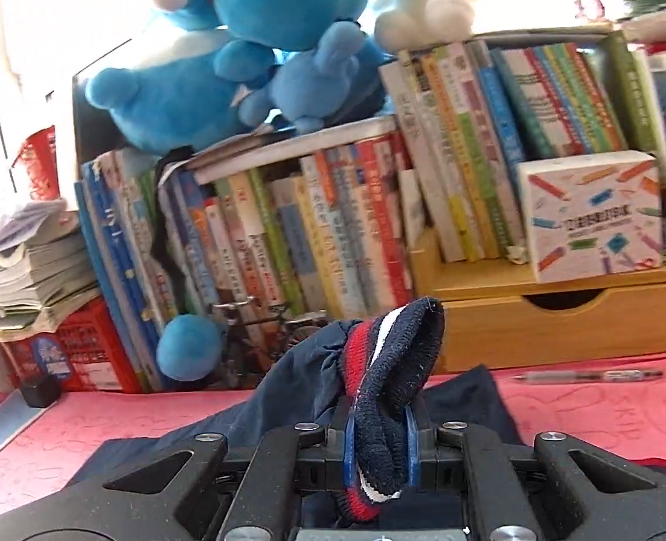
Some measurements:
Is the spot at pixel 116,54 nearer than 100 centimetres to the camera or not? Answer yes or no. Yes.
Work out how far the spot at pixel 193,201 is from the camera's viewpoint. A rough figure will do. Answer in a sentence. Along the camera's viewing axis, the spot at pixel 193,201 is 47 centimetres out.
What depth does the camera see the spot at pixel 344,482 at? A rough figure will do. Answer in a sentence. The spot at pixel 344,482 appears at a camera distance of 9 centimetres.
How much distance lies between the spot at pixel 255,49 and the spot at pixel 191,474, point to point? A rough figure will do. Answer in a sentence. The segment joining the spot at pixel 255,49 and the spot at pixel 191,474 has a length of 42 centimetres.
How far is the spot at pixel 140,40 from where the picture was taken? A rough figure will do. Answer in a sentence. The range from the camera to the spot at pixel 140,40 is 46 centimetres.
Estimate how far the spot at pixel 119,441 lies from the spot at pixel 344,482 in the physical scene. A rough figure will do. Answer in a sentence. The spot at pixel 344,482 and the spot at pixel 119,441 are 45 centimetres apart.
